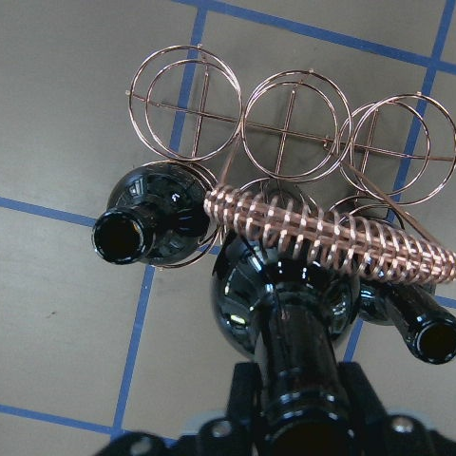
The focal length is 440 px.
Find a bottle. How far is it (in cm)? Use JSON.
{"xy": [155, 220], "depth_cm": 22.8}
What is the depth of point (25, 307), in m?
0.480
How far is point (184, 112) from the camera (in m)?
0.447
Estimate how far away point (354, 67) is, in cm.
44.5
